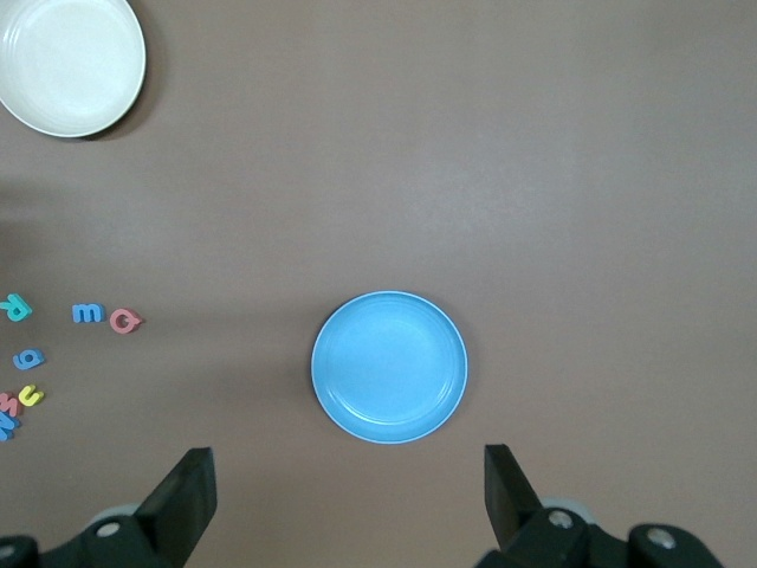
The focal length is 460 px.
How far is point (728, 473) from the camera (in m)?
0.604
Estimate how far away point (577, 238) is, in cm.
58.1
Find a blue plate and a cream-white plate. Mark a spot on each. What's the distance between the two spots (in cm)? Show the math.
Blue plate: pixel (390, 360), depth ≈ 59.3 cm
Cream-white plate: pixel (72, 53), depth ≈ 56.8 cm
Difference across the image ≈ 55.6 cm
Depth difference = 59.3 - 56.8 = 2.5 cm
Total distance = √(difference across the image² + depth difference²) = √(55.6² + 2.5²) = 55.7 cm
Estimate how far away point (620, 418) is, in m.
0.600
